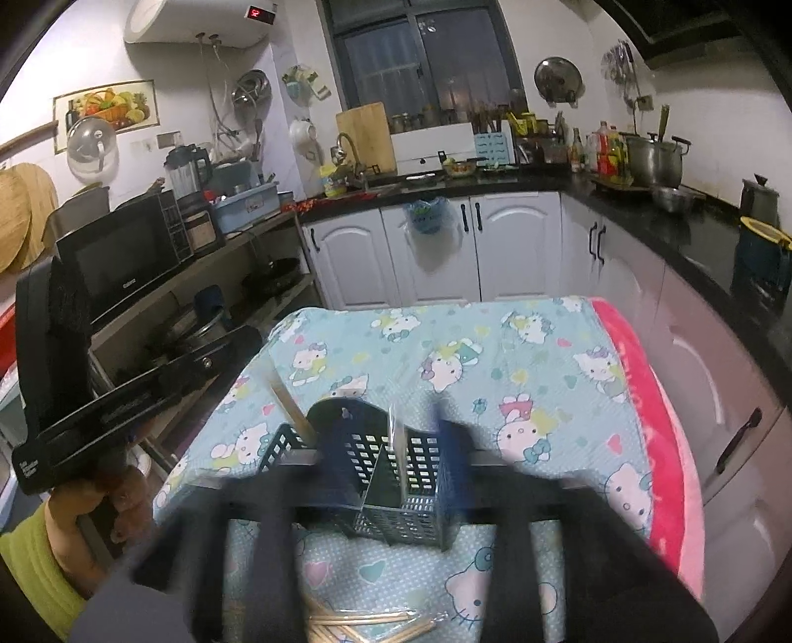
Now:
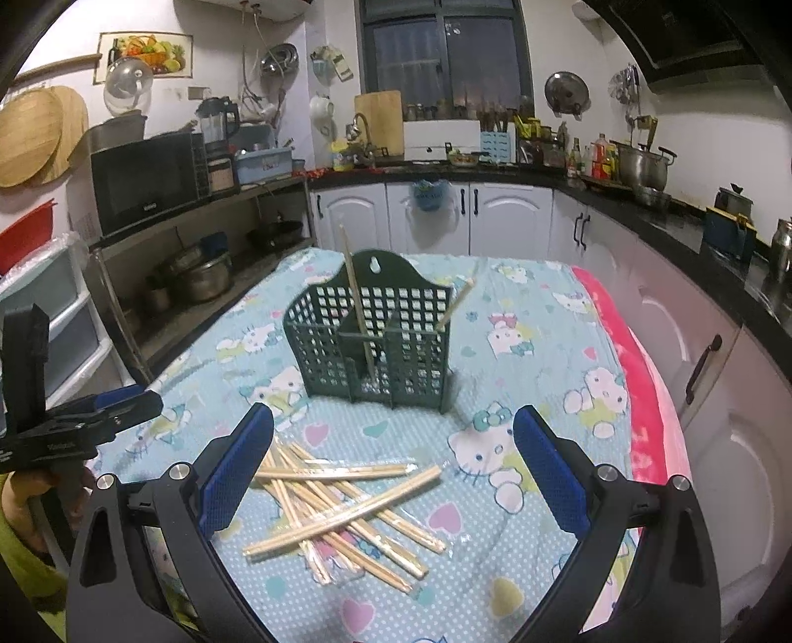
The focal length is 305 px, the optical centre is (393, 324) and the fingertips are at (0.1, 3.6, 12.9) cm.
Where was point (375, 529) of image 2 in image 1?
out of view
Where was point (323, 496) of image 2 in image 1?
[325, 638]
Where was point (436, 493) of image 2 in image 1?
[431, 636]
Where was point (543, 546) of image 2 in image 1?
out of view
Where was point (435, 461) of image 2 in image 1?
[432, 607]
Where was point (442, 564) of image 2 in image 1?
out of view
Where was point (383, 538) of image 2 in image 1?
out of view
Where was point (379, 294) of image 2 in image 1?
[360, 439]
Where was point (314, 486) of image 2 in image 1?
[317, 629]
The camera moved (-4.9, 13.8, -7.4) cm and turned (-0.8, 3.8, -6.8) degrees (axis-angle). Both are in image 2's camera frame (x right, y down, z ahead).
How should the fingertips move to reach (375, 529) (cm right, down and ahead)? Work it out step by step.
Same point in image 1: out of view, so can't triangulate
Estimated depth ≈ 21.2 cm
Right of the camera ≈ -1.5 cm
Down from the camera ≈ 17.1 cm
Offset = (right, down, depth) - fingertips = (-1.5, 17.1, 21.2) - (0.1, 3.6, 12.9) = (-1.6, 13.5, 8.3) cm
Between the fingers? no
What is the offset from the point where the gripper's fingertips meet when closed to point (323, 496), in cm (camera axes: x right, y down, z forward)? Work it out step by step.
Same point in image 1: (325, 638)
Lens distortion: too large to triangulate
Estimated depth ≈ 23.9 cm
Right of the camera ≈ -6.3 cm
Down from the camera ≈ 15.5 cm
Offset = (right, down, depth) - fingertips = (-6.3, 15.5, 23.9) - (0.1, 3.6, 12.9) = (-6.4, 11.9, 11.0) cm
Between the fingers? no
